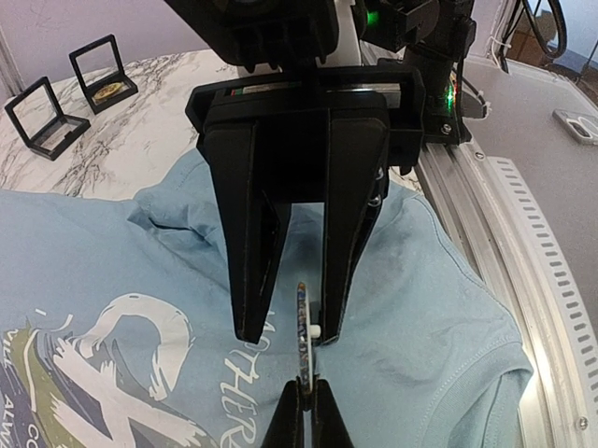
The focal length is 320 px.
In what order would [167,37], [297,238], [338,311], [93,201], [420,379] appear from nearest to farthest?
[338,311] < [420,379] < [297,238] < [93,201] < [167,37]

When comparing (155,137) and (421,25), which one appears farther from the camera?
(155,137)

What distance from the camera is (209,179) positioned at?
0.256 metres

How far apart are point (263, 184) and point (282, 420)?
0.082 metres

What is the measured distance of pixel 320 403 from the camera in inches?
2.96

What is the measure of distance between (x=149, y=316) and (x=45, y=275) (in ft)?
0.378

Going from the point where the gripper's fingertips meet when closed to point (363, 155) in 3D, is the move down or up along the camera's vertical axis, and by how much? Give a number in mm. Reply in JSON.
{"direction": "up", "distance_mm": 78}

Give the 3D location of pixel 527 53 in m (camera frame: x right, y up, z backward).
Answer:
(1.825, 1.450, -1.856)

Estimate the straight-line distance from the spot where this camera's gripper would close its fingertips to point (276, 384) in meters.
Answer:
0.067

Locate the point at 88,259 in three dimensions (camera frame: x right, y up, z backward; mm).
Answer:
(-172, -23, -210)

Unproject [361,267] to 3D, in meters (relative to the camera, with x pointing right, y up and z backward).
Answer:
(0.038, -0.025, -0.210)

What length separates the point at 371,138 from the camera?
0.102 metres

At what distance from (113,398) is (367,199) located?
0.614ft

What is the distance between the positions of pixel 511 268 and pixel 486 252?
0.087 ft

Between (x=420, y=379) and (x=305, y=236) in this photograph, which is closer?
(x=420, y=379)

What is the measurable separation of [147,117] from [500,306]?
401mm

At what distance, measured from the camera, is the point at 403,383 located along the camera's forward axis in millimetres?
162

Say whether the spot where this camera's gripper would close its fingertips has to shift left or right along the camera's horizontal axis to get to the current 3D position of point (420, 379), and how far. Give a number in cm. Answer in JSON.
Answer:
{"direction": "right", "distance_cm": 6.7}

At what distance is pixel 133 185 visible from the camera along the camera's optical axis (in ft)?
0.852

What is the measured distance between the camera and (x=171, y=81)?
0.376 m

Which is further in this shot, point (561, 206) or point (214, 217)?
point (561, 206)

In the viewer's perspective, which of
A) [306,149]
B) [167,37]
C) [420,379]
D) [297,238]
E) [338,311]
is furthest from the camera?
[167,37]

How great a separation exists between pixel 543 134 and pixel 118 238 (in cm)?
52.5

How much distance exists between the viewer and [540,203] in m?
0.266

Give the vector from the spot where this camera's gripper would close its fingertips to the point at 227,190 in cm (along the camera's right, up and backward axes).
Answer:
(-2.8, 6.7, -1.6)

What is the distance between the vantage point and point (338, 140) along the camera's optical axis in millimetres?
105

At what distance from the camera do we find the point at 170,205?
0.240 m
